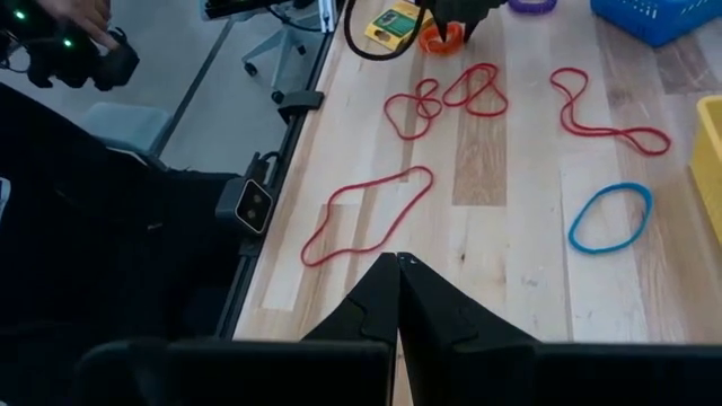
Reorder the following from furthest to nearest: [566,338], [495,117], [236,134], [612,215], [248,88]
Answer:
[248,88] → [236,134] → [495,117] → [612,215] → [566,338]

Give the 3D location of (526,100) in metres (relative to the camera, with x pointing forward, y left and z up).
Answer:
(0.365, -0.166, 0.105)

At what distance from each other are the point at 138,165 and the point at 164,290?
29.3 cm

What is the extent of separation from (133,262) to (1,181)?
24.0 centimetres

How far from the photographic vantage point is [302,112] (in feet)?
1.522

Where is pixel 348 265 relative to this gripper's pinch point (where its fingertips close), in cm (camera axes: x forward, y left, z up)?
(22.4, 2.2, -3.6)

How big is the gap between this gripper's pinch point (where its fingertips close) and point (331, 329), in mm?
51

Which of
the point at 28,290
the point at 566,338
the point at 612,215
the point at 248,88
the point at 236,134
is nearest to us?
the point at 566,338

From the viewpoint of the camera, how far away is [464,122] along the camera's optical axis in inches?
14.80

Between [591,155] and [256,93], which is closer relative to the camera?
[591,155]

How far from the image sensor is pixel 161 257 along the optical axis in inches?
27.18

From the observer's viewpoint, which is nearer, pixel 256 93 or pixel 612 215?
pixel 612 215

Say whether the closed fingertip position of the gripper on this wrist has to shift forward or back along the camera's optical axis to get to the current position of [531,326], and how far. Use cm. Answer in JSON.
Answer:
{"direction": "forward", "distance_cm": 15.4}

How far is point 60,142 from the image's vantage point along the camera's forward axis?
61.1 centimetres

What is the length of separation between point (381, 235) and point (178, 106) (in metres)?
2.232

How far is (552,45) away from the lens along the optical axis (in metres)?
0.392

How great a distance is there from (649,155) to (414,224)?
0.662ft

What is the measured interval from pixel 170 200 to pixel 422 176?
604mm

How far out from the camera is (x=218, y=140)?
6.184 feet

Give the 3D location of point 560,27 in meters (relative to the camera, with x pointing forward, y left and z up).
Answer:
(0.402, -0.221, 0.198)

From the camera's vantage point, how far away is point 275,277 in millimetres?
352

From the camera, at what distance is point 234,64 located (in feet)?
7.310

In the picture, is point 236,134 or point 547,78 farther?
point 236,134

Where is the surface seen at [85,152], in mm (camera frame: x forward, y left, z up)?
(653, 498, 96)

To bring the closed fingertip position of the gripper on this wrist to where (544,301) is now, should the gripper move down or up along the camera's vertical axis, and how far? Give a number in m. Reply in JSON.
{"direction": "down", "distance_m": 0.052}

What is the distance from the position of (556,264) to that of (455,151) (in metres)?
0.140

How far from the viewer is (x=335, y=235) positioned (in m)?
0.355
